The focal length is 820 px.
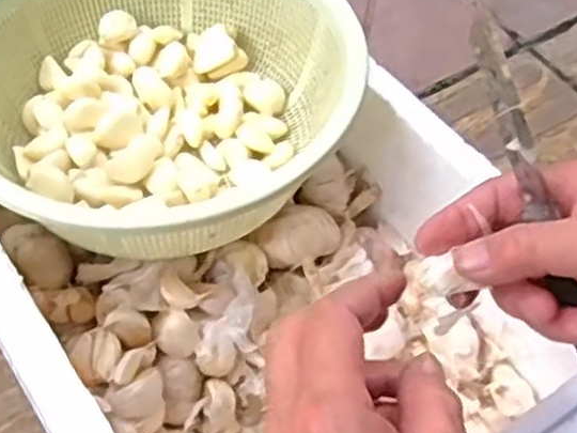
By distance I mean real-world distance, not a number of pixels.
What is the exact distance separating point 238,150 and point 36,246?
146 mm

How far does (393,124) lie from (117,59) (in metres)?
0.20

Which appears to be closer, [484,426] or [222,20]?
[484,426]

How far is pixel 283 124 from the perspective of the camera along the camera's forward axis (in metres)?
0.56

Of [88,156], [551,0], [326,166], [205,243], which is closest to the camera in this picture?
[205,243]

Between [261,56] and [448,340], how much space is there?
23.7 cm

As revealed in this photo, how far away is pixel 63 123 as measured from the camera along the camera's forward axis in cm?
52.9

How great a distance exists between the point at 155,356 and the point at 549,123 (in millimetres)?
750

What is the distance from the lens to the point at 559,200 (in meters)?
0.35

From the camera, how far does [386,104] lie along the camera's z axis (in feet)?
1.70

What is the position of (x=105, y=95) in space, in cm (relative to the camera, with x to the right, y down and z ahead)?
(-12.6, -8.3, 55.2)

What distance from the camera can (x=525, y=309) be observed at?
35.1 cm

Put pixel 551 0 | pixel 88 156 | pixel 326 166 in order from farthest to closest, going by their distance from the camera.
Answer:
1. pixel 551 0
2. pixel 326 166
3. pixel 88 156

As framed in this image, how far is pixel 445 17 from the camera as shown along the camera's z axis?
1182 millimetres

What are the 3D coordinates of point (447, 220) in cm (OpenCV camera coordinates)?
(6.6, 0.2, 35.3)

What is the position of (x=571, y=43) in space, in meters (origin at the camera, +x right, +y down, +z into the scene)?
(0.385, -0.238, 1.164)

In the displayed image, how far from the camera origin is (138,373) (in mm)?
472

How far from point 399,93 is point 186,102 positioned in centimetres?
14.9

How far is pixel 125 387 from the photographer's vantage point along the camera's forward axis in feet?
1.51

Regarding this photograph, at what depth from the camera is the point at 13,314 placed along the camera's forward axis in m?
0.42

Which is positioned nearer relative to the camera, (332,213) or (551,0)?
(332,213)

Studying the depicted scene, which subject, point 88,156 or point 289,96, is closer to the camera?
point 88,156

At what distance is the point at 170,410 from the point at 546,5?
92.1 cm
